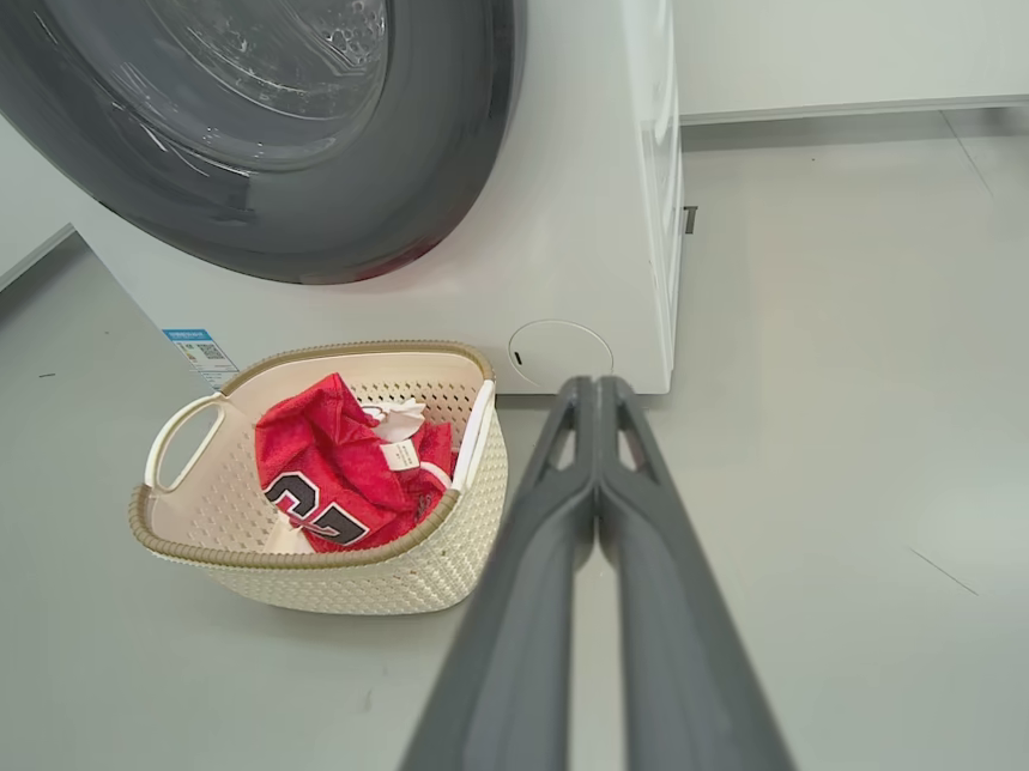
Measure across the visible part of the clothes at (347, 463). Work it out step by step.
True size ≈ 13.6 cm
Edge pixels: (288, 516), (406, 411)
Size in pixels = sqrt((406 - 288)^2 + (516 - 411)^2) = 158 px
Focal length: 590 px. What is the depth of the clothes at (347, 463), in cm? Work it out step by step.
Distance from the camera = focal length * true size / size in pixels = 590 * 13.6 / 158 = 50.8 cm
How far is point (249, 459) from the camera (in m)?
0.573
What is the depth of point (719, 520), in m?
0.539
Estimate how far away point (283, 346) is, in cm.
64.4
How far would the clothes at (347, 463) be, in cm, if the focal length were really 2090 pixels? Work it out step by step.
Distance from the camera = focal length * true size / size in pixels = 2090 * 13.6 / 158 = 179.9 cm
